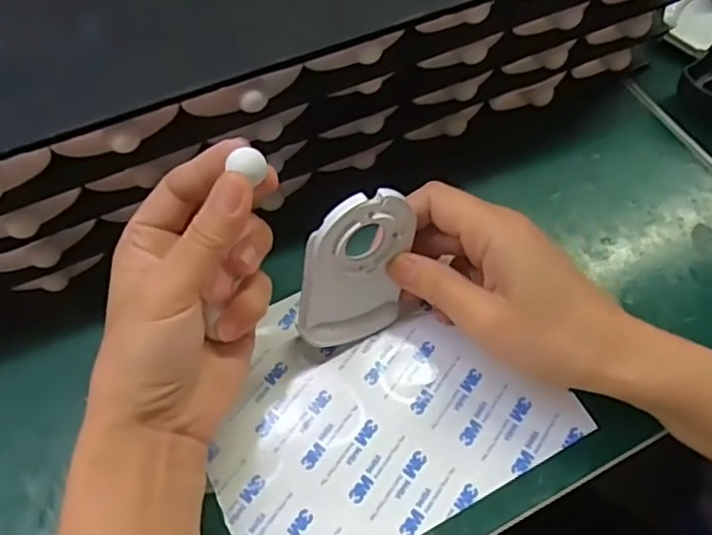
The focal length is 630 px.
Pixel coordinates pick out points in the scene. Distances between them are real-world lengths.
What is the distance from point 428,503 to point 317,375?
8.2 cm

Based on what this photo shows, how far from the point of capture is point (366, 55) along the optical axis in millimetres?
302

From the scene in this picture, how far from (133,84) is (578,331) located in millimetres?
219

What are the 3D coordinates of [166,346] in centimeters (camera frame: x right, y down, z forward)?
(-7.4, 3.1, 24.6)

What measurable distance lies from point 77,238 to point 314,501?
0.18m

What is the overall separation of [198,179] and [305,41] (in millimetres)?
77

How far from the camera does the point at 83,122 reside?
0.26 meters

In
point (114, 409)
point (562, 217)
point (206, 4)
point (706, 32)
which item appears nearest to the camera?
point (114, 409)

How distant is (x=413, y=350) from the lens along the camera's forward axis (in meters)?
0.33

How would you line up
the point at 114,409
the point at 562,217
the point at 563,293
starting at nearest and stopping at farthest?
the point at 114,409 → the point at 563,293 → the point at 562,217

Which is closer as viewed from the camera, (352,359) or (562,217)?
(352,359)

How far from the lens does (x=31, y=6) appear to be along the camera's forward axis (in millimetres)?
300

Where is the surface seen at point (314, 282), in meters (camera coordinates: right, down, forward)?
(-0.019, 0.007, 0.292)

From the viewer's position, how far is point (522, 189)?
37.6 cm

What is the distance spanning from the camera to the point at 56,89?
273 mm

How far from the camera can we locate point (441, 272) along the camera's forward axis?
299 millimetres

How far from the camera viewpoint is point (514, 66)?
0.38 meters

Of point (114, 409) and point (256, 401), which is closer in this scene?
point (114, 409)

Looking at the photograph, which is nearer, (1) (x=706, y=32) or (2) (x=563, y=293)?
(2) (x=563, y=293)

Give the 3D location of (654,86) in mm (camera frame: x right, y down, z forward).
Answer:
(197, -119, 417)

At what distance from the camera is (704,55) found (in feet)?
1.30

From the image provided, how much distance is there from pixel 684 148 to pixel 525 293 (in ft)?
0.64

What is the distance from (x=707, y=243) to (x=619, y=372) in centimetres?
14.1
